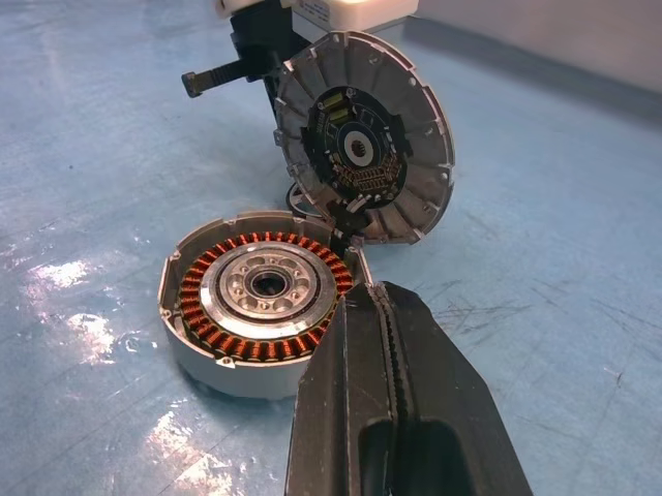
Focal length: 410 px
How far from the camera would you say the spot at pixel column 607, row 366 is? That's 20.3 centimetres.
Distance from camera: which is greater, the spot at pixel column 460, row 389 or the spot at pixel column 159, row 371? The more distant is the spot at pixel column 159, row 371.
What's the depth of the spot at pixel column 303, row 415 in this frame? About 6.3 centimetres from the camera.
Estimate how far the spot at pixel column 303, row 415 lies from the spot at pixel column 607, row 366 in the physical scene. Just about 20.4 centimetres.
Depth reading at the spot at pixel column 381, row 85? About 16.2 centimetres from the camera.
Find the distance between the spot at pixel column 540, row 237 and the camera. 27.2 centimetres, roughly.
